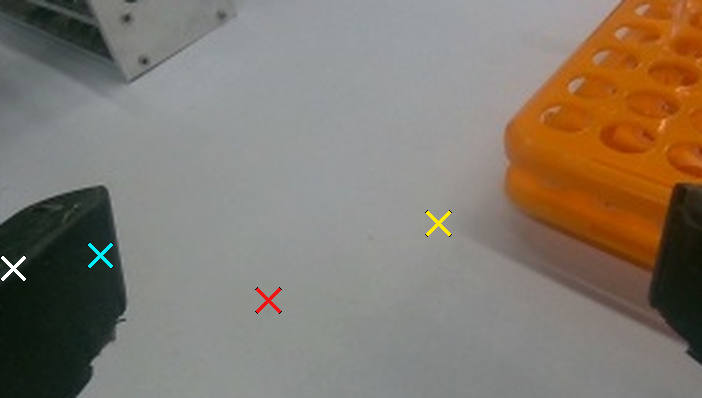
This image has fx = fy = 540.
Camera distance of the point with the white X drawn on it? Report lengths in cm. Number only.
6.2
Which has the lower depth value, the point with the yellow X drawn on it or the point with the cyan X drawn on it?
point with the cyan X drawn on it
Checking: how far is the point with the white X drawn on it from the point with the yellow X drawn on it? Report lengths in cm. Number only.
19.1
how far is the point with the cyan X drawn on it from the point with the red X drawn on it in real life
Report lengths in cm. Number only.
14.5
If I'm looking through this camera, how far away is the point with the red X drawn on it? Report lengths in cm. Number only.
21.9
